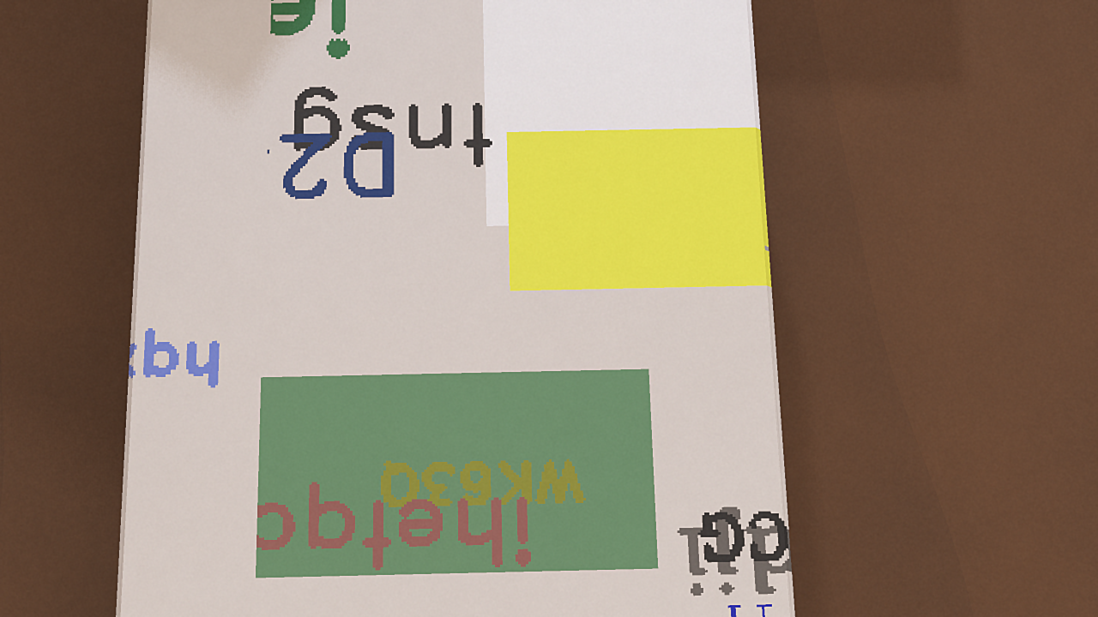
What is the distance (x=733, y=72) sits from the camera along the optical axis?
32.0cm

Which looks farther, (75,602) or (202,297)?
(75,602)

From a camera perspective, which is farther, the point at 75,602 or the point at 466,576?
the point at 75,602

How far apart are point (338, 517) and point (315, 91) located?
6.9 cm

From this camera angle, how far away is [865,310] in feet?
1.14

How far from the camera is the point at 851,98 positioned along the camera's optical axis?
0.36 m

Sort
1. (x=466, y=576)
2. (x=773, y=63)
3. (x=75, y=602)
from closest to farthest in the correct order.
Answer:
(x=466, y=576) → (x=75, y=602) → (x=773, y=63)

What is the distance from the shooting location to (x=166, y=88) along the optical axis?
318 mm

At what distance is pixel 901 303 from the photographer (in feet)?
1.14

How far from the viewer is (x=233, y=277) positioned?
30.6 centimetres

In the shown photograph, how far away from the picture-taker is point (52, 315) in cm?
34.6

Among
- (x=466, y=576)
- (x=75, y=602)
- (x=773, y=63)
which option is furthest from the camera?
(x=773, y=63)

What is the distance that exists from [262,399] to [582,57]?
0.07m

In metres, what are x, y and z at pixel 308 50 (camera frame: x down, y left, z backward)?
(-0.041, 0.038, -0.321)

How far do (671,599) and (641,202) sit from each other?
6.2cm

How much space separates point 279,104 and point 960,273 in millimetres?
120

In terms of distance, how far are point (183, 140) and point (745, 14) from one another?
90mm

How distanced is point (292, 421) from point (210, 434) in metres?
0.01

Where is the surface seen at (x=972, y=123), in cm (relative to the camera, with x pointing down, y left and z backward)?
(-3.3, -7.5, -36.1)

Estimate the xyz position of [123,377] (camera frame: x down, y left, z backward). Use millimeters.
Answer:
(12, 71, -342)

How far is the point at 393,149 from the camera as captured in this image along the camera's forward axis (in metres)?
0.31

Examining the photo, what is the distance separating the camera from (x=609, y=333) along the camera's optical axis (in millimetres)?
303

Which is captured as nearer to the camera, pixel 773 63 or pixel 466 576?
pixel 466 576
